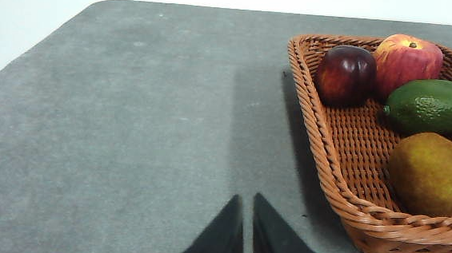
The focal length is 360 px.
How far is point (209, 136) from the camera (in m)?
0.349
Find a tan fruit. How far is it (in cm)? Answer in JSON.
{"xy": [438, 175], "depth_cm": 24.5}
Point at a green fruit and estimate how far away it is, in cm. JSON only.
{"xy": [430, 106], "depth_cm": 32.8}
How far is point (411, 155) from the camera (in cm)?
26.1
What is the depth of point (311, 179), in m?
0.308
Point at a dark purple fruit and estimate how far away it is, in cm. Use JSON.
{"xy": [346, 74], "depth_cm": 36.5}
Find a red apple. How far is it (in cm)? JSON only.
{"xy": [406, 61], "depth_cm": 36.6}
